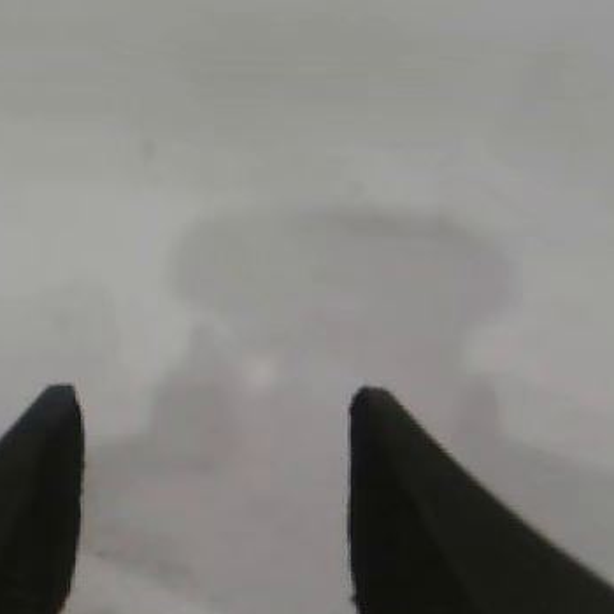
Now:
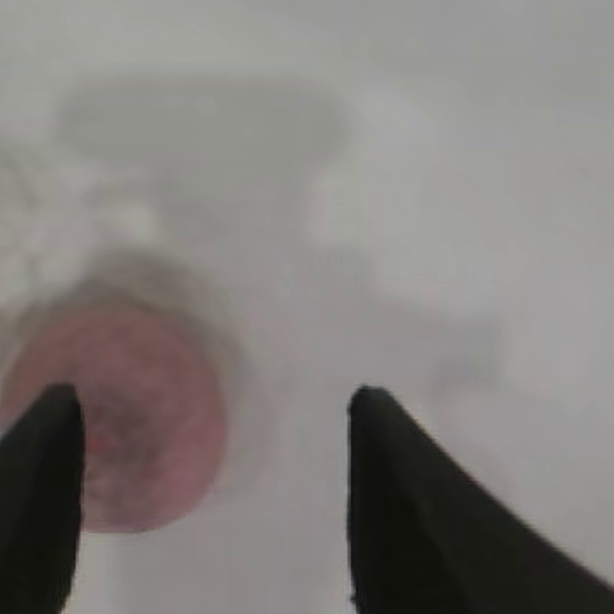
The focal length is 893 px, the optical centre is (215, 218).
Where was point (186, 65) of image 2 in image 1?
[105, 375]
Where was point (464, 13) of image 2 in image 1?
[408, 247]
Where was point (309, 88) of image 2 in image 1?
[248, 372]
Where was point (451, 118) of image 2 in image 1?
[425, 374]
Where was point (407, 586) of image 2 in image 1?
on the gripper
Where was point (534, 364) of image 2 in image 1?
out of view
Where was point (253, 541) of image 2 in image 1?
out of view
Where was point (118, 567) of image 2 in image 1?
out of view
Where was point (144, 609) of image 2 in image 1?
out of view
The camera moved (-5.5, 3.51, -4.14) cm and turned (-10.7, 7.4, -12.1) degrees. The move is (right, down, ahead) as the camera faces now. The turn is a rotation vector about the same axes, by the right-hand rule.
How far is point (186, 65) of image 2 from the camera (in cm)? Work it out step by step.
In image 1: (105, 375)
Lens distortion: small
Corrected for the turn = (105, 375) rotated by (10.7, -7.4, 12.1) degrees = (-25, 170)
Shift in x = -25 - 186 = -211 px
Pixels from centre = -25 - 215 = -240 px
Depth = (focal length × move right - pixels from centre × move ahead) / shift = (893 × (-5.5) - (-240) × (-4.14)) / (-211) = (-4911.5 - 993.6) / (-211) = -5905.1 / (-211) = 28.0 cm
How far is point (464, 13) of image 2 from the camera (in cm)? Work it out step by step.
In image 1: (408, 247)
Lens distortion: small
Corrected for the turn = (408, 247) rotated by (10.7, -7.4, 12.1) degrees = (299, 109)
Shift in x = 299 - 464 = -165 px
Pixels from centre = 299 - 215 = 84 px
Depth = (focal length × move right - pixels from centre × move ahead) / shift = (893 × (-5.5) - 84 × (-4.14)) / (-165) = (-4911.5 - (-347.76)) / (-165) = -4563.74 / (-165) = 27.7 cm
